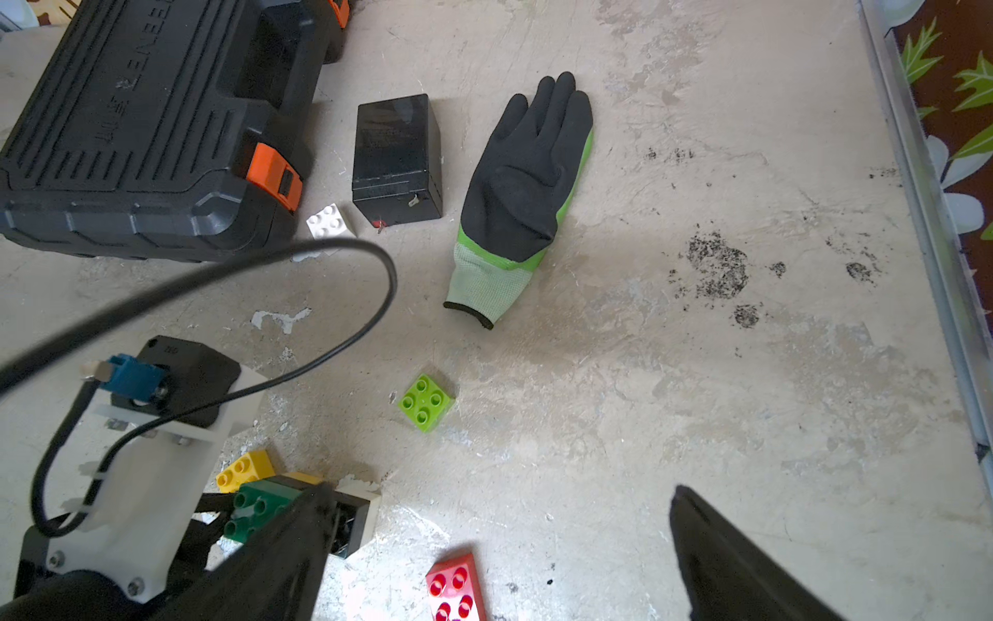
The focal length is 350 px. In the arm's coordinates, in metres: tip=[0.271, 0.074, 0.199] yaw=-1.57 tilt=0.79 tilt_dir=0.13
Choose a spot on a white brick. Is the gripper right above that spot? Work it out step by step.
White brick: at (328, 222)
Going straight down, the gripper lands at: (525, 459)
Offset right in the picture ≈ -0.182 m
Offset up in the picture ≈ 0.194 m
Picture right, in the arm's axes = (cos(yaw), sin(yaw)) = (cos(-1.57), sin(-1.57)) = (0.001, -1.000)
Picture up, in the arm's axes = (-sin(yaw), cos(yaw)) = (1.000, 0.001)
Move = offset right × picture right + offset up × picture up = -0.182 × (0.001, -1.000) + 0.194 × (1.000, 0.001) = (0.194, 0.182) m
Target = tip + move = (0.271, 0.074) + (0.194, 0.182) = (0.465, 0.256) m
Length of the move = √(0.194² + 0.182²) = 0.266 m
Lined up (within 0.02 m)? 0.266 ≥ 0.02, so no
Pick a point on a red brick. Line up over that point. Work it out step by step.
Red brick: at (455, 589)
Going straight down, the gripper lands at: (525, 459)
Offset right in the picture ≈ -0.048 m
Offset up in the picture ≈ -0.077 m
Picture right, in the arm's axes = (cos(yaw), sin(yaw)) = (cos(-1.57), sin(-1.57)) = (0.001, -1.000)
Picture up, in the arm's axes = (-sin(yaw), cos(yaw)) = (1.000, 0.001)
Move = offset right × picture right + offset up × picture up = -0.048 × (0.001, -1.000) + (-0.077) × (1.000, 0.001) = (-0.077, 0.048) m
Target = tip + move = (0.271, 0.074) + (-0.077, 0.048) = (0.194, 0.122) m
Length of the move = √((-0.077)² + 0.048²) = 0.091 m
Lined up already (within 0.02 m)? 0.091 ≥ 0.02, so no
